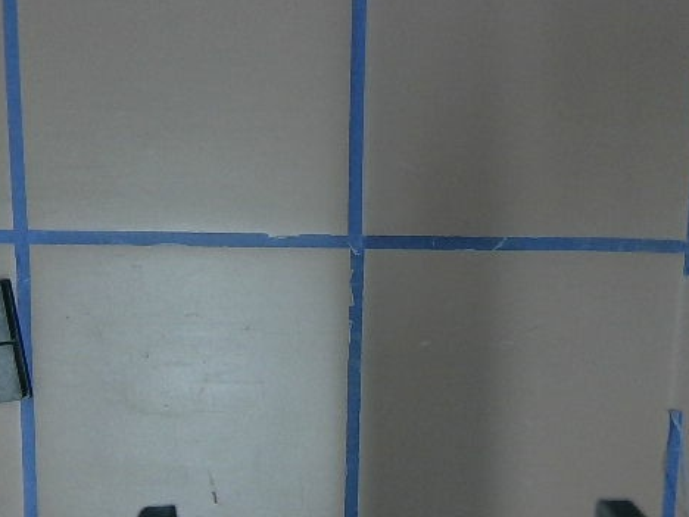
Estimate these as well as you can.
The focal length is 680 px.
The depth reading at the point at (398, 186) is 49.0 cm.
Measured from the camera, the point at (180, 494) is 51.0 cm away.
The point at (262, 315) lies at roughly 49.7 cm from the camera.
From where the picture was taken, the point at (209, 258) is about 49.1 cm away.
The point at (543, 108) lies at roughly 48.6 cm from the camera.
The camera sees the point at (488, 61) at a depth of 48.2 cm.
